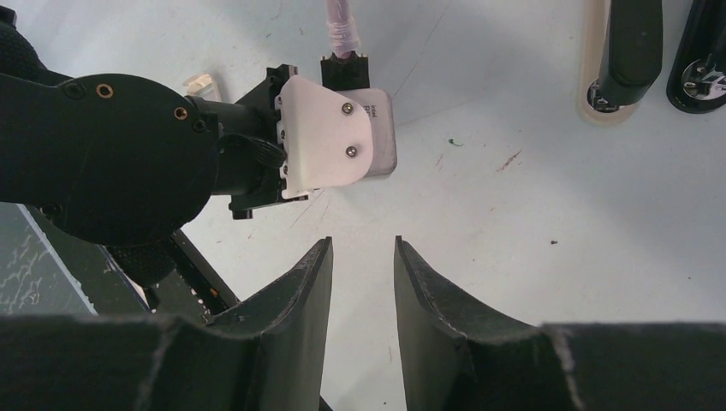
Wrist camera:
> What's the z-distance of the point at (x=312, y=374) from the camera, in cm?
8.9 cm
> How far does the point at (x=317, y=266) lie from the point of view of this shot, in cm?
10.9 cm
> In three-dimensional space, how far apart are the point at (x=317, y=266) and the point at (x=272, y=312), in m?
0.032 m
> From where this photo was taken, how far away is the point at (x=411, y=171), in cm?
31.9 cm
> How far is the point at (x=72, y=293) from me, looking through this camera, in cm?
44.5 cm
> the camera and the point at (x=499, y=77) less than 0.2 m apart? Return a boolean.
False
